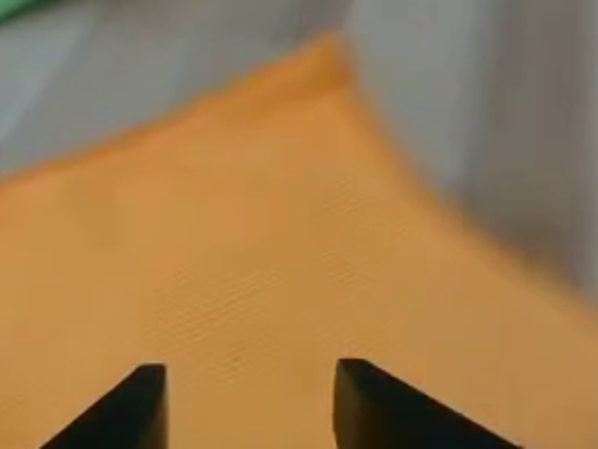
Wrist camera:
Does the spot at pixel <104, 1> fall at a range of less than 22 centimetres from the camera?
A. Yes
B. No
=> B
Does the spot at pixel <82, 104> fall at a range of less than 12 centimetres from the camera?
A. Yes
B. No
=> B
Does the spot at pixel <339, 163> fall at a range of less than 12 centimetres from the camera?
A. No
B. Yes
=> A
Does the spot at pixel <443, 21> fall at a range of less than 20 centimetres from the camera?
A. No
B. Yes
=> A
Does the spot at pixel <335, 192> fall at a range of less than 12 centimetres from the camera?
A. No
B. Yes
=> A
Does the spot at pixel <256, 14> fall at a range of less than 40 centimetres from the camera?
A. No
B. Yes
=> B
